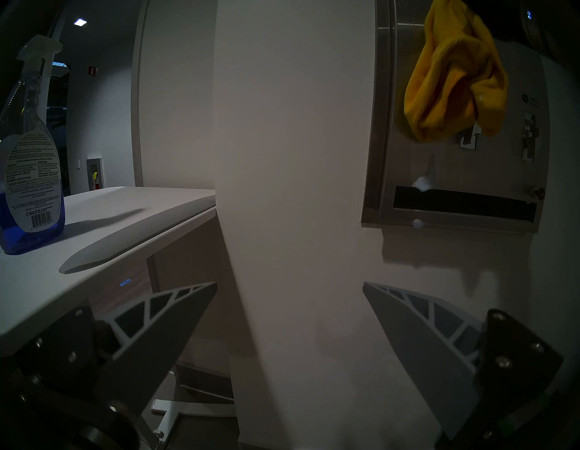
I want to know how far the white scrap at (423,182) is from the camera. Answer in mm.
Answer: The white scrap at (423,182) sits about 315 millimeters away.
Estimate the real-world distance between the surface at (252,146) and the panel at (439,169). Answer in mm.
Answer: approx 309 millimeters
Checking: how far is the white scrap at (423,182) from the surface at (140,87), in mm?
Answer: That's roughly 892 millimeters.
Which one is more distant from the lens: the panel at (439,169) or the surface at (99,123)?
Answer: It's the surface at (99,123).
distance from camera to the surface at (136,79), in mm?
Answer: Looks like 647 millimeters.
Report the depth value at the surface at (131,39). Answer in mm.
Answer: It's roughly 1992 millimeters from the lens.
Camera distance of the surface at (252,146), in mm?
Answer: 391 millimeters or so.
